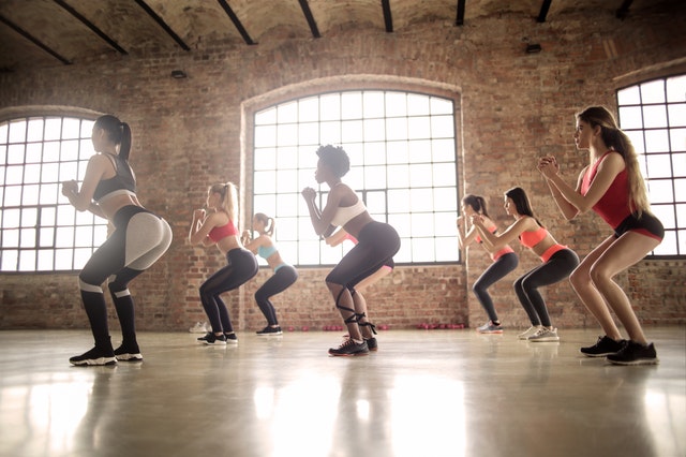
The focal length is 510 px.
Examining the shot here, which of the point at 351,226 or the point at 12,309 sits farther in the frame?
the point at 12,309

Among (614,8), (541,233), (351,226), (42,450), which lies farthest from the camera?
(614,8)

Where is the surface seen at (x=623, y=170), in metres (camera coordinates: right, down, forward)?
(1.60, -0.33, 2.90)

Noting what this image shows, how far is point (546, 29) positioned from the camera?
25.3 ft

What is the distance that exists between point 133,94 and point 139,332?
396cm

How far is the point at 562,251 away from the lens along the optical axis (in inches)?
189

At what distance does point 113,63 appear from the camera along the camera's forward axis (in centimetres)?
873

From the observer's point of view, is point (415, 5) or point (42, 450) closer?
point (42, 450)

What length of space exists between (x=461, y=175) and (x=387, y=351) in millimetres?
4666

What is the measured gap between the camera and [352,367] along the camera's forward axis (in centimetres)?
280

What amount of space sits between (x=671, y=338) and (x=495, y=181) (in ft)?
11.0

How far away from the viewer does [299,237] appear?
8141mm

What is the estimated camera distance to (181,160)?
325 inches

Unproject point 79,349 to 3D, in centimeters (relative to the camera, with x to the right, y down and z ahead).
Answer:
(-224, 103, 433)

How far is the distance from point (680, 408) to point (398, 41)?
728 cm

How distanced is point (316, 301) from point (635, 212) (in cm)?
546

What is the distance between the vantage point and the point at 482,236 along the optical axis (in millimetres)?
5047

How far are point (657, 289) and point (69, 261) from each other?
30.4 feet

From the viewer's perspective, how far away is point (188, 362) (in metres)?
3.26

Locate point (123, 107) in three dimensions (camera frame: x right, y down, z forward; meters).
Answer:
(-3.71, -2.04, 8.61)

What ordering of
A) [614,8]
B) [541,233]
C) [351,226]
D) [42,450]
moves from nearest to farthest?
[42,450] → [351,226] → [541,233] → [614,8]

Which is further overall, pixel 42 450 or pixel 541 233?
pixel 541 233

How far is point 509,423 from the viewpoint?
1428mm
